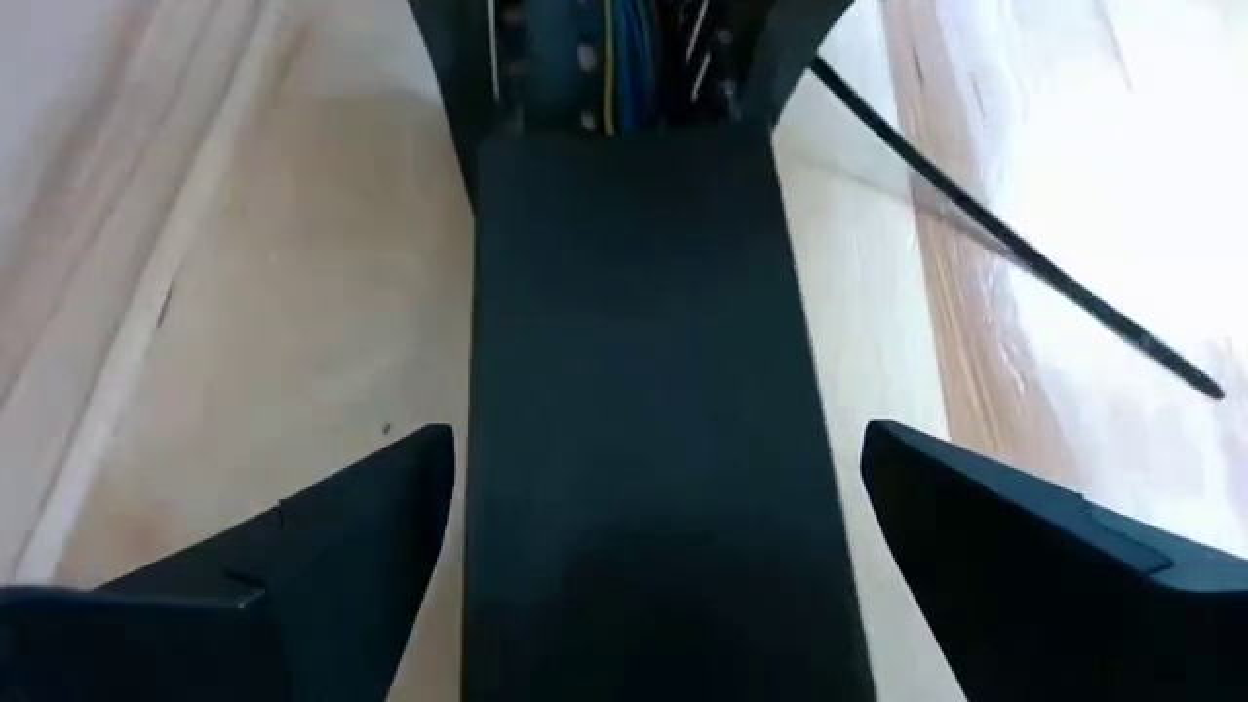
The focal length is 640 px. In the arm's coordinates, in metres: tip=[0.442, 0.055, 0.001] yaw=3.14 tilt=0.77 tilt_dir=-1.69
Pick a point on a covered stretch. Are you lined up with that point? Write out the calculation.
Covered stretch: pixel (644, 390)
Where the gripper would land if lowered straight down: (684, 460)
Gap right in the image ≈ -0.010 m
Gap up in the image ≈ 0.003 m
Image right, in the arm's axes = (cos(yaw), sin(yaw)) = (cos(3.14), sin(3.14)) = (-1.000, 0.002)
Image up, in the arm's axes = (-sin(yaw), cos(yaw)) = (-0.002, -1.000)
Move = gap right * image right + gap up * image up = -0.010 * (-1.000, 0.002) + 0.003 * (-0.002, -1.000) = (0.010, -0.003) m
Goal = tip + move = (0.442, 0.055) + (0.010, -0.003) = (0.452, 0.052) m
Distance to move = sqrt(0.010^2 + (-0.003)^2) = 0.010 m
Lined up (within 0.02 m)? 0.010 < 0.02, so yes
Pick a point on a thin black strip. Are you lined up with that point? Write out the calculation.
Thin black strip: pixel (1011, 236)
Where the gripper would land if lowered straight down: (684, 460)
Gap right in the image ≈ 0.104 m
Gap up in the image ≈ 0.074 m
Image right, in the arm's axes = (cos(yaw), sin(yaw)) = (cos(3.14), sin(3.14)) = (-1.000, 0.002)
Image up, in the arm's axes = (-sin(yaw), cos(yaw)) = (-0.002, -1.000)
Move = gap right * image right + gap up * image up = 0.104 * (-1.000, 0.002) + 0.074 * (-0.002, -1.000) = (-0.104, -0.074) m
Goal = tip + move = (0.442, 0.055) + (-0.104, -0.074) = (0.338, -0.019) m
Distance to move = sqrt((-0.104)^2 + (-0.074)^2) = 0.128 m
Lined up (within 0.02 m)? 0.128 >= 0.02, so no
